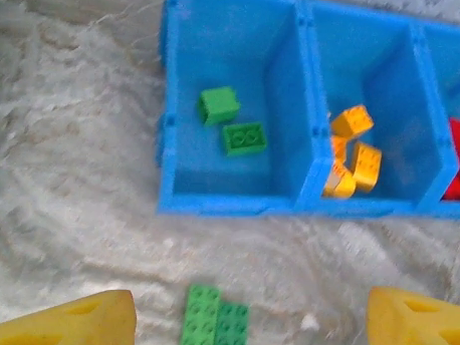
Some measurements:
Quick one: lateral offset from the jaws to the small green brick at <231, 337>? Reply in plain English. The left-right offset of the small green brick at <231, 337> with respect to the end effector is 1.6 centimeters left.
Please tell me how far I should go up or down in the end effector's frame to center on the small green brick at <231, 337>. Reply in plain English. In the gripper's own frame, the vertical correction needed to align with the small green brick at <231, 337> is 25.5 centimeters down.
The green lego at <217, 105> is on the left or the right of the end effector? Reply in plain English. The side of the gripper that the green lego at <217, 105> is on is the left.
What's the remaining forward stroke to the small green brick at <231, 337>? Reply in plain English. For the fingertips to be even with the small green brick at <231, 337>, the arm must advance 20.9 centimeters.
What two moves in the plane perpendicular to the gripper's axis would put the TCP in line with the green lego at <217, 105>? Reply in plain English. In the gripper frame, pointing the fingers straight at the green lego at <217, 105> calls for a shift of 3.7 centimeters left and 6.8 centimeters down.
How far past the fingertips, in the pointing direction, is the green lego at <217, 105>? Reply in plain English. Projected onto the approach axis, the distance from the fingertips to the green lego at <217, 105> comes to 37.5 centimeters.
